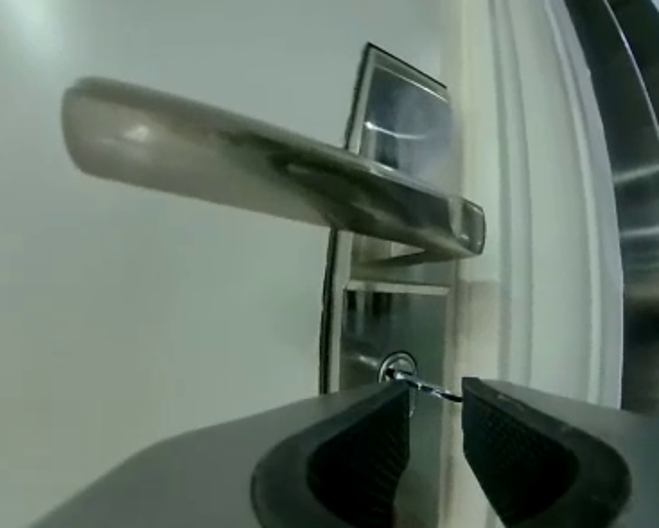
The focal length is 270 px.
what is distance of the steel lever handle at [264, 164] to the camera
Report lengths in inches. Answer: 2.6 inches.
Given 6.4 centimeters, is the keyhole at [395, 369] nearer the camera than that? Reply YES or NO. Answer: NO.
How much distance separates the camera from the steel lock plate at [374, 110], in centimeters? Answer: 14.6 centimeters.
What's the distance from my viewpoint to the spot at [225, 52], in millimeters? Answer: 127 millimeters.
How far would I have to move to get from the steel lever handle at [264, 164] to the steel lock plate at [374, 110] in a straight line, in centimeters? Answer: 11.1 centimeters.
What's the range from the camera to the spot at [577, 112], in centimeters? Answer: 15.4 centimeters.
